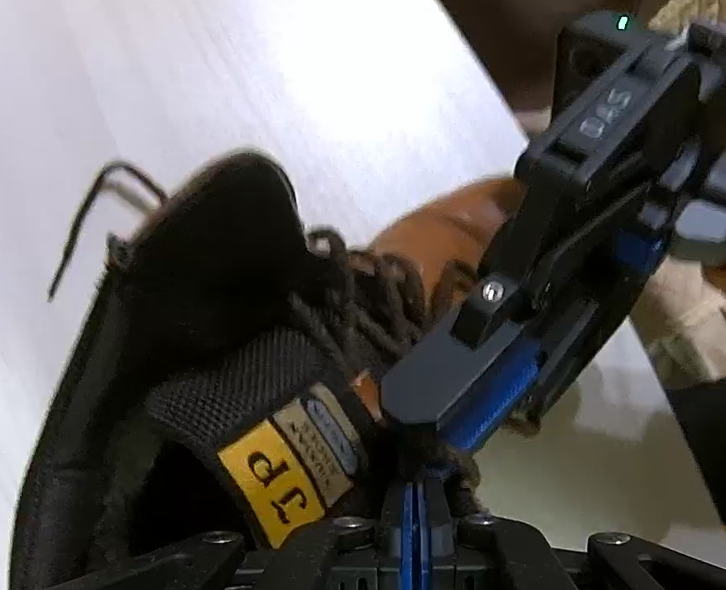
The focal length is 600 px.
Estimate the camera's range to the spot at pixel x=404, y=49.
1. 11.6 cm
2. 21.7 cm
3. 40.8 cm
3
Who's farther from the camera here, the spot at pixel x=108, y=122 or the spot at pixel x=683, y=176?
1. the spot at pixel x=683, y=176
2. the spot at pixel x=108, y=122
2
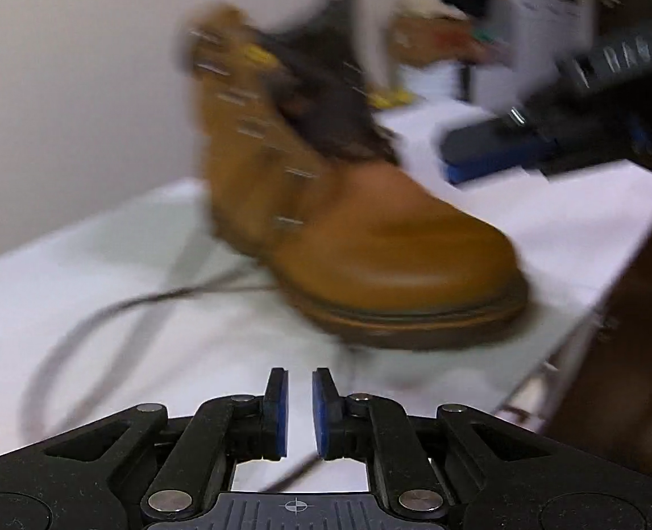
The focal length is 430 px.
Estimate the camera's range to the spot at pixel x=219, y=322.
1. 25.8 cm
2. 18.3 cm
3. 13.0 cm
1
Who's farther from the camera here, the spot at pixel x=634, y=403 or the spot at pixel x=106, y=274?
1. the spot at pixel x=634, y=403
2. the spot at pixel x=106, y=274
1
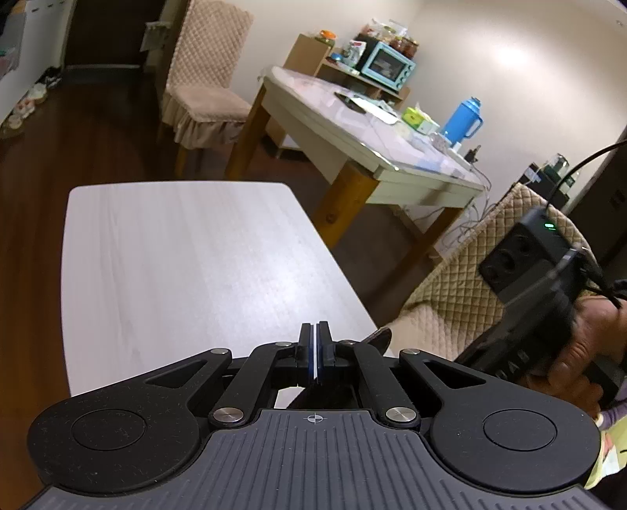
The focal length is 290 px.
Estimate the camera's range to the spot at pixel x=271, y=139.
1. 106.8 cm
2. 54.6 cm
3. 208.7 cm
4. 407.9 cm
3
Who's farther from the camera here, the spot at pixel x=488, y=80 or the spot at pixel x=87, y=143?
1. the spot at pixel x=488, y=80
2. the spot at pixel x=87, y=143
1
